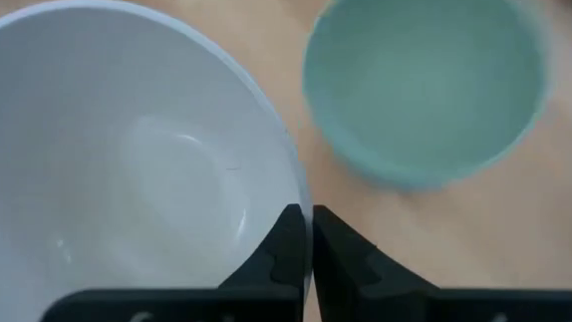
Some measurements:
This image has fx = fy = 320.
camera depth of the spot at (374, 215) ... 34.7 cm
the spot at (395, 233) ↔ the spot at (528, 69) distance ... 19.6 cm
which nearer the spot at (528, 69) or the spot at (395, 233) ... the spot at (528, 69)
the spot at (281, 94) vs the spot at (348, 19) depth delta ... 12.5 cm
direct distance the spot at (374, 215)–the spot at (407, 196) ... 4.1 cm
direct distance the spot at (542, 264)–the spot at (348, 19) ... 30.8 cm
depth at the spot at (542, 264) ... 32.2 cm
range to the spot at (407, 196) ... 34.6 cm
